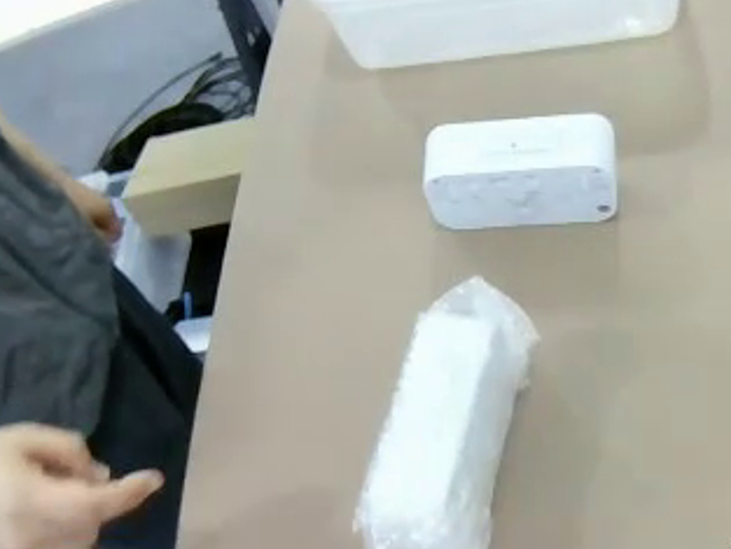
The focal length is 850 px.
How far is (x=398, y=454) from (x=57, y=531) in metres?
0.20

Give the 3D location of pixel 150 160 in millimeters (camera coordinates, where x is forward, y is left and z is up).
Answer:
(1852, 483, 257)

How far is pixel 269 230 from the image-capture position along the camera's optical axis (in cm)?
70.1

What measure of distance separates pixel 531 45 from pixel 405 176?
16.7cm

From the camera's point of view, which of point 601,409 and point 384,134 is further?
point 384,134

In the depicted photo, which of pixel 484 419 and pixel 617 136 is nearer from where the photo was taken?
pixel 484 419

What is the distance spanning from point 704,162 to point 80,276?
1.811 feet

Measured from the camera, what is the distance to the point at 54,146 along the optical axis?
246.4 centimetres

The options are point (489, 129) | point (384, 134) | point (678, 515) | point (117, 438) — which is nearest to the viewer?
point (678, 515)

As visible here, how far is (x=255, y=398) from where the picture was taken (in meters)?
0.61

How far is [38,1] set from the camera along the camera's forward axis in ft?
3.59

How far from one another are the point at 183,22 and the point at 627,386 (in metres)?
2.37

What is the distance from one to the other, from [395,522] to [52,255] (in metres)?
0.44

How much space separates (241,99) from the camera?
222.6 cm

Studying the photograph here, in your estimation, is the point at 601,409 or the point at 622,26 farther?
the point at 622,26

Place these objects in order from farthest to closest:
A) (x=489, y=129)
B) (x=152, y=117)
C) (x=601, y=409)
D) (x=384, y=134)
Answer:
(x=152, y=117), (x=384, y=134), (x=489, y=129), (x=601, y=409)

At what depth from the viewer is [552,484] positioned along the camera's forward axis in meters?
0.51

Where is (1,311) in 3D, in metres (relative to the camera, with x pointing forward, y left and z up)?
(0.661, 0.303, -0.026)

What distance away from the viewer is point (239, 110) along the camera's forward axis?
2200mm

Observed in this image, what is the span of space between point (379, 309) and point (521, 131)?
16.5 cm

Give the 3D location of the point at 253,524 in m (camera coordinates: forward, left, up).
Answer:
(0.560, 0.079, -0.169)

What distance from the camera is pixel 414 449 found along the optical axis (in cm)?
46.6

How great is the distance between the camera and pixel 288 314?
64.8cm
